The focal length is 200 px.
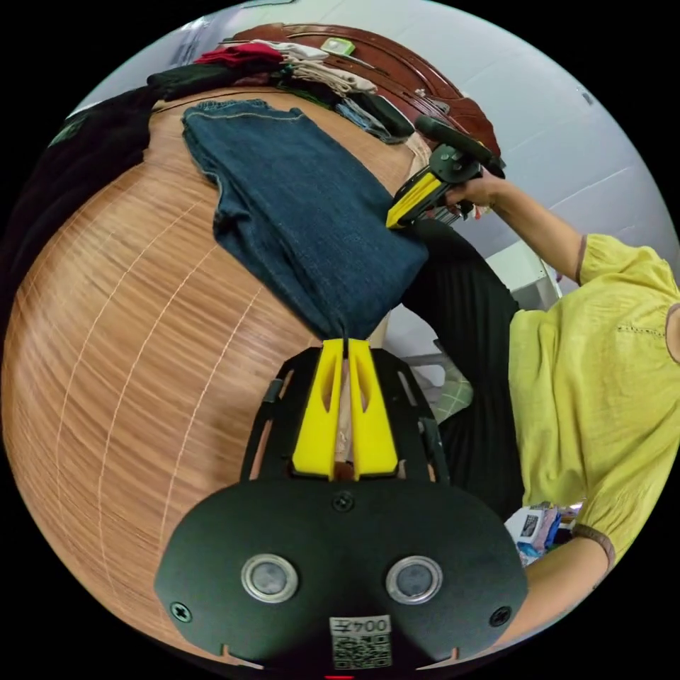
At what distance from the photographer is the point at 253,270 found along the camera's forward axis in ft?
0.481

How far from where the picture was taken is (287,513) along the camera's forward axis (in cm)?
4.3

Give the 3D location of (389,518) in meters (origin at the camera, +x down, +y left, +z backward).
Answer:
(0.047, -0.013, -0.042)

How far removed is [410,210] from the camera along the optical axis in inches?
6.29

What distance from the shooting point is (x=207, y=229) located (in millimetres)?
139

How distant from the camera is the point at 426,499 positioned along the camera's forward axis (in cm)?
4.5

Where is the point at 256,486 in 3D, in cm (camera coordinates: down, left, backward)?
(4.1, 2.5, -4.8)

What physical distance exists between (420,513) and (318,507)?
0.094ft

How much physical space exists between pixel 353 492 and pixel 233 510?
0.116ft

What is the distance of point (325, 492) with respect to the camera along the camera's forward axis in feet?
0.158

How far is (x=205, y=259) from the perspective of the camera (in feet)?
0.449

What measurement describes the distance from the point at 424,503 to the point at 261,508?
0.152 ft

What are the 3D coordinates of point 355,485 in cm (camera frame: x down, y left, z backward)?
(4.0, -0.4, -5.0)

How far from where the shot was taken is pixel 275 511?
0.043m

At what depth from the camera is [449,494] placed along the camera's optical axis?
4.6 centimetres
